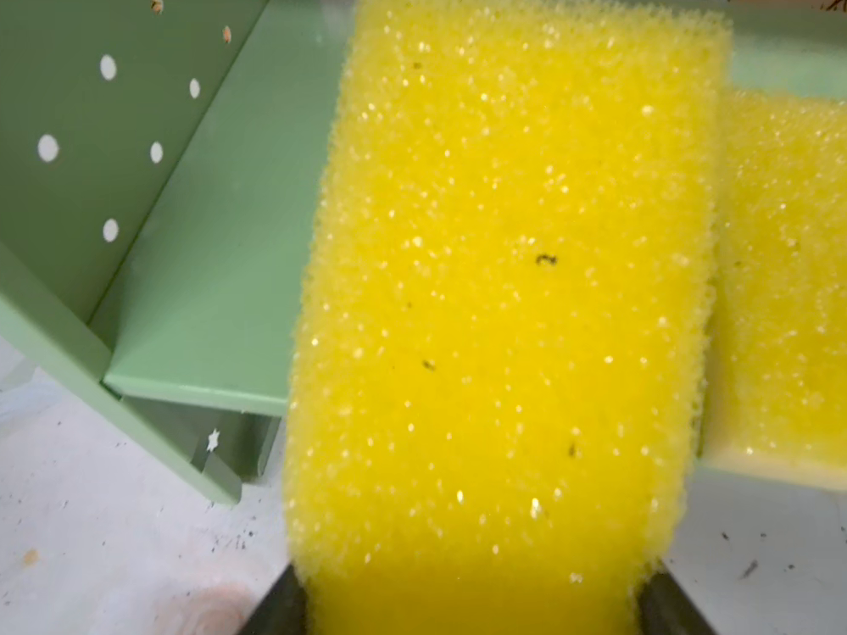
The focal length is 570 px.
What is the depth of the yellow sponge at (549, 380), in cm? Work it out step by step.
Real size ~ 6.4 cm
Edges: (297, 348), (697, 400)
Size in the image = sqrt((697 - 297)**2 + (400 - 348)**2) = 403 px
Depth = focal length * real size / size in the image = 570 * 6.4 / 403 = 9.1 cm
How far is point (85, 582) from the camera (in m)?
0.236
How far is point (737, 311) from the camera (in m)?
0.140
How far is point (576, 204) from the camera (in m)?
0.094
